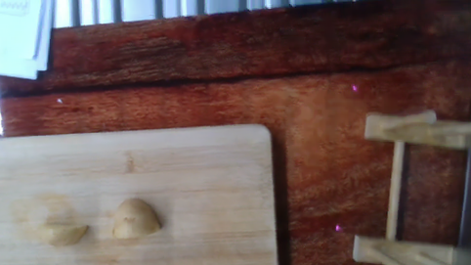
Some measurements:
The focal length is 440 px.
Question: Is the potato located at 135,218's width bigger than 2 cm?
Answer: Yes

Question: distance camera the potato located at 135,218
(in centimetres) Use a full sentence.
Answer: In this image, the depth of the potato located at 135,218 is roughly 38.3 cm.

